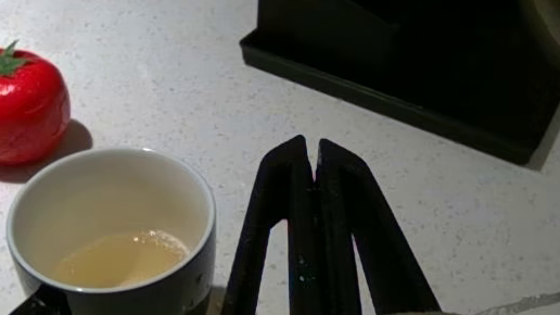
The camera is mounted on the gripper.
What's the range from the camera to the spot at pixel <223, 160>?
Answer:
19.1 in
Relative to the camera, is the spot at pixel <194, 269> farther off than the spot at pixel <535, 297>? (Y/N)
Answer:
N
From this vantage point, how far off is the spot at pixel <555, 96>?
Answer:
21.9 in
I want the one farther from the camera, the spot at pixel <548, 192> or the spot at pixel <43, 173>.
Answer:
the spot at pixel <548, 192>
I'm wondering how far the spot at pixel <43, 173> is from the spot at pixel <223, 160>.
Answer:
6.9 in
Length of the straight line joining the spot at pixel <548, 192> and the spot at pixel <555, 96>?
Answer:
4.3 in
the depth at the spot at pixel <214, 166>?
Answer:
18.9 in
